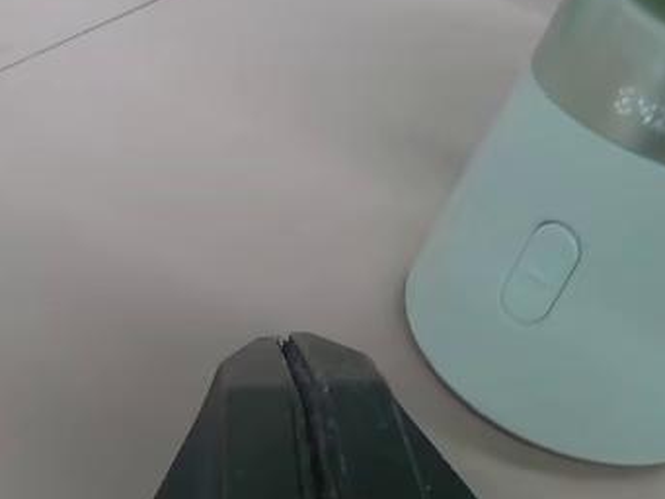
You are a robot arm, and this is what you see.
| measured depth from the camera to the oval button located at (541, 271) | 16 centimeters |
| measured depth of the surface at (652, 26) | 13 centimeters |
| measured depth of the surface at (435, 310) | 18 centimeters |
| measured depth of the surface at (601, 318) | 16 centimeters |
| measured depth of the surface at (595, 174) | 15 centimeters |
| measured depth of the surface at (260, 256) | 20 centimeters |
